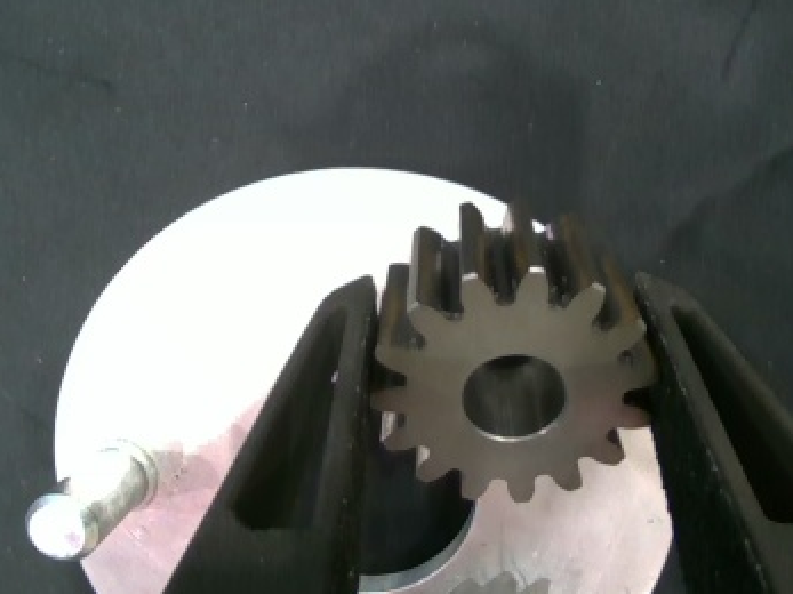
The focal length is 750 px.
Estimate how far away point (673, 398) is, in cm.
9.6
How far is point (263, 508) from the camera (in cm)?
8.3
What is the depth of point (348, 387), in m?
0.09
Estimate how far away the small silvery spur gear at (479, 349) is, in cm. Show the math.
Physical size ≈ 3.8 cm
Edges: (379, 340), (652, 365)
Size in the image = √((652 − 379)² + (365 − 340)²) = 274 px
Distance from the camera = focal length × physical size ÷ size in the image = 750 × 3.8 ÷ 274 = 10.4 cm
